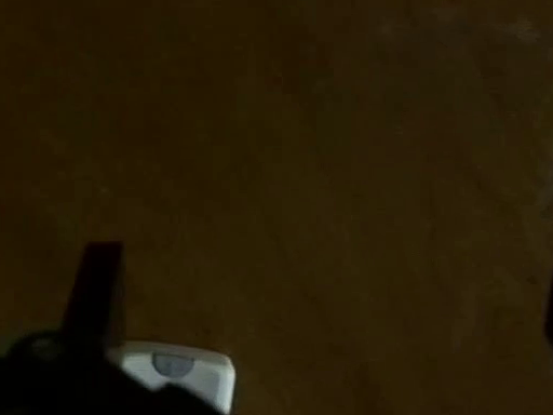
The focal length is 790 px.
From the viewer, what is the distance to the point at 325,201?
317 mm

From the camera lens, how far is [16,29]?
0.289 m

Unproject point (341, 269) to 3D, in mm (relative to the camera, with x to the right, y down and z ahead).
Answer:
(25, 25, 323)

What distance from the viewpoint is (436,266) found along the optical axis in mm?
327

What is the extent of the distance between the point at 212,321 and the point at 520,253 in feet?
0.413

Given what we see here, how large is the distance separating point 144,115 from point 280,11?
0.065 m

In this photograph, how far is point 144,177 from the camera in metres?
0.306

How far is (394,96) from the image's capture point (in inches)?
12.26

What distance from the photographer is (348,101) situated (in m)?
0.310

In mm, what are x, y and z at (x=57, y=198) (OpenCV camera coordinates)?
(-86, -4, 304)

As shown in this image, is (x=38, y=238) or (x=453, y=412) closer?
(x=38, y=238)

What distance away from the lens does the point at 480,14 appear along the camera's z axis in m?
0.309

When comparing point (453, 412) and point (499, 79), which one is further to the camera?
point (453, 412)

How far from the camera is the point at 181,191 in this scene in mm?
309

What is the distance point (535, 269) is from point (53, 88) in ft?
0.669

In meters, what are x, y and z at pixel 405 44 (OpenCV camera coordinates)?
(0.048, -0.062, 0.308)

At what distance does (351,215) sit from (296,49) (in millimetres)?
69

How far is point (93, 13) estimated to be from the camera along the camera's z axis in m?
0.292

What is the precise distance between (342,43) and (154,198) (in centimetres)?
9.3

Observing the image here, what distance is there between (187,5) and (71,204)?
8.9cm
